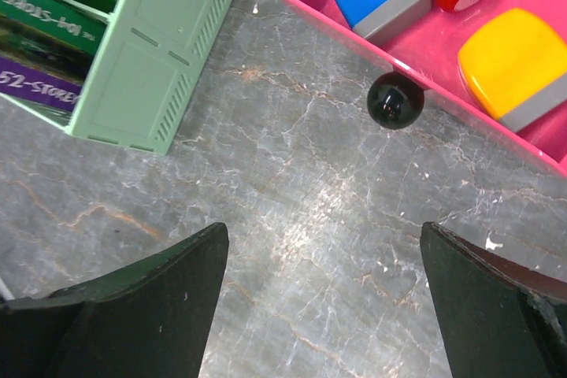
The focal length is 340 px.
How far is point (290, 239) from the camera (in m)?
0.273
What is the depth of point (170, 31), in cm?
25.8
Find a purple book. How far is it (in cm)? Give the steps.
Position in the image: (21, 82)
Edges: (28, 99), (39, 71)
Apparent size = sqrt((39 - 28)**2 + (99 - 71)**2) = 30 px
Physical size ~ 1.9 cm
Depth = focal length * physical size / apparent size = 340 * 1.9 / 30 = 21.5 cm
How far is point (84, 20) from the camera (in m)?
0.237
